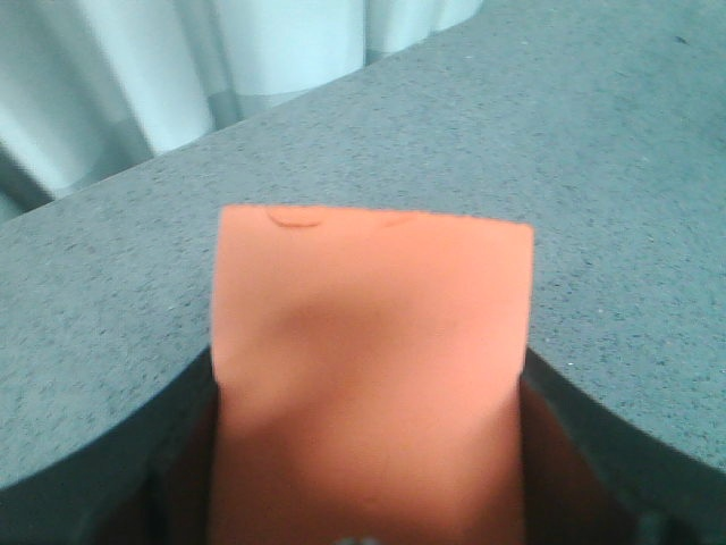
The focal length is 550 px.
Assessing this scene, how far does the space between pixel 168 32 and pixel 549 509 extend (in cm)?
35.6

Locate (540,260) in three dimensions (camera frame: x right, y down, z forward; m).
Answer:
(0.127, 0.009, 0.401)

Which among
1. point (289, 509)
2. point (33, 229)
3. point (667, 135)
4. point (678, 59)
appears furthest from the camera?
point (678, 59)

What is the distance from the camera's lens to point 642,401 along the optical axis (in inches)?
14.24

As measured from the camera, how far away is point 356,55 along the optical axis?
45.4 cm

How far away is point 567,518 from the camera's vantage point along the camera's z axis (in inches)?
3.14

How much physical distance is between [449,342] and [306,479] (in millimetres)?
33

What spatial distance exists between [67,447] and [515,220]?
0.332 m

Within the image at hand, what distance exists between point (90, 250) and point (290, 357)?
1.138 feet

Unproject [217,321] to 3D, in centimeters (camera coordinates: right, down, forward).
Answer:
(-2.5, 1.3, 9.5)

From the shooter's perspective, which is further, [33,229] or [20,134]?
[33,229]

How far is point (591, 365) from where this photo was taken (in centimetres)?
37.1

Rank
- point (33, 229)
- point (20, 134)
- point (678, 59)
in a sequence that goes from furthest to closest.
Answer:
1. point (678, 59)
2. point (33, 229)
3. point (20, 134)

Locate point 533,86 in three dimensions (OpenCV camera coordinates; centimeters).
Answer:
(14.2, -13.4, 46.7)

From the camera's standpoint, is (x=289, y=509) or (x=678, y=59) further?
(x=678, y=59)

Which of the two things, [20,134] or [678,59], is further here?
[678,59]

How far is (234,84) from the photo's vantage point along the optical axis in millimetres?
460

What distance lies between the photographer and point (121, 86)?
1.233 ft

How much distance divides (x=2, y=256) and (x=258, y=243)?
14.67 inches

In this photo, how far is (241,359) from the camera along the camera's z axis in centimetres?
9.5

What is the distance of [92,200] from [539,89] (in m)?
0.362

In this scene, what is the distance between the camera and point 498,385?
9.7 centimetres

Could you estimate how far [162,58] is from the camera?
0.362 meters
